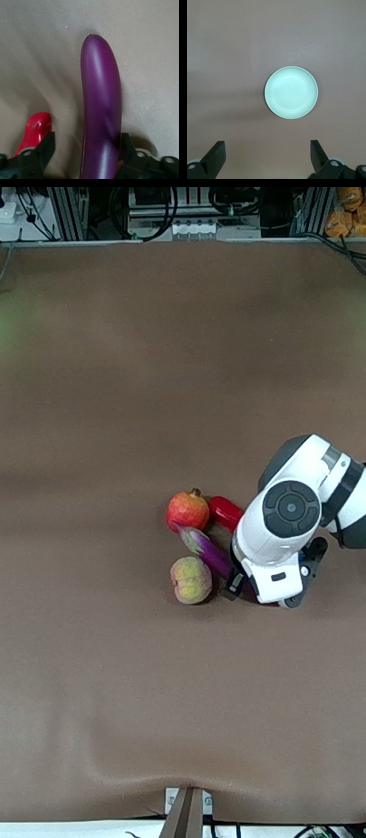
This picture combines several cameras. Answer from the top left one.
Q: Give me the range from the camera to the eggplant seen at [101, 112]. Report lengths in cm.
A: 13 cm
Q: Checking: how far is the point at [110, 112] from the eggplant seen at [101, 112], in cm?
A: 1 cm
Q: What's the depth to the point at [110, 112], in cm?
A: 13 cm
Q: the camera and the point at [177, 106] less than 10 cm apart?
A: No
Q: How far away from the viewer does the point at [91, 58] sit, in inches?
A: 5 in
